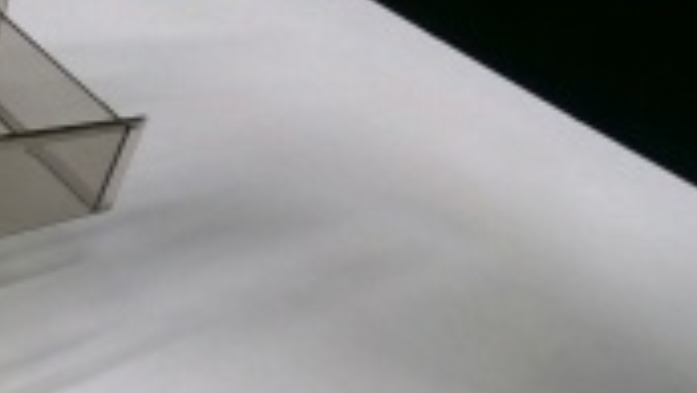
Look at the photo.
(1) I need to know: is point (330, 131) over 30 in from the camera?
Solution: No.
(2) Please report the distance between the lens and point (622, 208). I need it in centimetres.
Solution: 52.6 cm.
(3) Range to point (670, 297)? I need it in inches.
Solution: 17.5 in.
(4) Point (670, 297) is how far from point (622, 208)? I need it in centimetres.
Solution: 9.1 cm.
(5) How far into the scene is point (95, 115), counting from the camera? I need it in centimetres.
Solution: 22.2 cm.
